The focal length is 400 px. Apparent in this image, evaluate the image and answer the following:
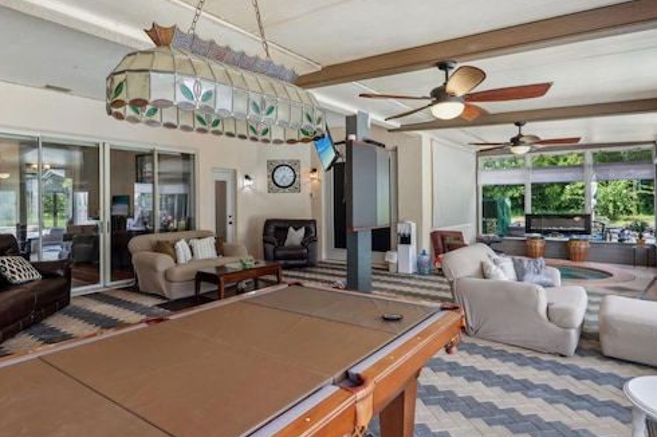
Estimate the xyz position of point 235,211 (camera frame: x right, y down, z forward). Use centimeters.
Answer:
(-192, -15, 815)

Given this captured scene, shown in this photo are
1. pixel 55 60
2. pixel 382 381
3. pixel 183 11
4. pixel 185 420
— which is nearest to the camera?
pixel 185 420

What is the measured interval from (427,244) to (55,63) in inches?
256

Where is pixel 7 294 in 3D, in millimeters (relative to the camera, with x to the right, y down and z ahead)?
(-3228, 760, 3892)

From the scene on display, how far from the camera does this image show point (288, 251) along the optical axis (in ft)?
25.9

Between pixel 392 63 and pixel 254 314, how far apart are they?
8.67 feet

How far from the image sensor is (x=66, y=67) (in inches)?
170

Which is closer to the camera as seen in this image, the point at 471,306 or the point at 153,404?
the point at 153,404

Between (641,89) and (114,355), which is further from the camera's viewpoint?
(641,89)

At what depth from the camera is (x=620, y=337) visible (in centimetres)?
353

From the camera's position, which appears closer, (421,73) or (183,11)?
(183,11)

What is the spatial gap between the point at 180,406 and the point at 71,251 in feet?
18.7

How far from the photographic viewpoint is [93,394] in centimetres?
127

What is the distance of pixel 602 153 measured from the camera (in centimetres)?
962

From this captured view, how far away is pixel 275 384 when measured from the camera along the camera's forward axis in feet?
4.46

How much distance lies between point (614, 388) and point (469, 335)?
129 cm

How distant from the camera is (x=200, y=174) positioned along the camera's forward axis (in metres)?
7.27

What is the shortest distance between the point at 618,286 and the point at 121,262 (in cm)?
796

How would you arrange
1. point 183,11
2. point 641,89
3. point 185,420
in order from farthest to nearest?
point 641,89 → point 183,11 → point 185,420

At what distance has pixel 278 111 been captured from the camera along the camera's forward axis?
2.02 meters

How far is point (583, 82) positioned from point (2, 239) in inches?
276

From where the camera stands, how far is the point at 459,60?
351cm

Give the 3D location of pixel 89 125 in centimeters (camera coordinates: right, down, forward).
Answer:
(-352, -137, 570)
